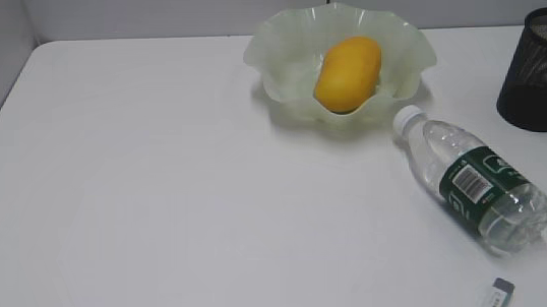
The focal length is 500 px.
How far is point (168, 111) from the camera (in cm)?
57.8
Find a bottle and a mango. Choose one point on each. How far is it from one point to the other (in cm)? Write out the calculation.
Bottle: pixel (499, 203), depth ≈ 41.0 cm
Mango: pixel (348, 76), depth ≈ 54.0 cm
Difference in the image plane ≈ 17.7 cm
Depth difference = 54.0 - 41.0 = 13.0 cm
Total distance = √(difference in the image plane² + depth difference²) = √(17.7² + 13.0²) = 22.0 cm
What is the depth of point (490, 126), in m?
0.549
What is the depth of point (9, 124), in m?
0.567
